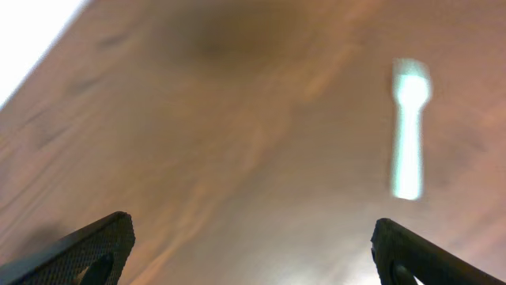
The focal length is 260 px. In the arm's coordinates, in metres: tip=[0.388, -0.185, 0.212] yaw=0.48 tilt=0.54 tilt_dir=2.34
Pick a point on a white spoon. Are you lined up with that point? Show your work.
White spoon: at (412, 79)
Where the gripper would land: (282, 186)
Offset right in the image ~ 0.150 m
Offset up in the image ~ 0.124 m
Image right, in the arm's axes = (cos(yaw), sin(yaw)) = (cos(0.48), sin(0.48)) = (0.887, 0.462)
Image up, in the arm's axes = (-sin(yaw), cos(yaw)) = (-0.462, 0.887)
Move = offset right * image right + offset up * image up = 0.150 * (0.887, 0.462) + 0.124 * (-0.462, 0.887) = (0.076, 0.179) m
Goal = tip + move = (0.388, -0.185) + (0.076, 0.179) = (0.464, -0.006) m
Distance to move = sqrt(0.076**2 + 0.179**2) = 0.194 m
Lined up (within 0.02 m)? 0.194 >= 0.02, so no
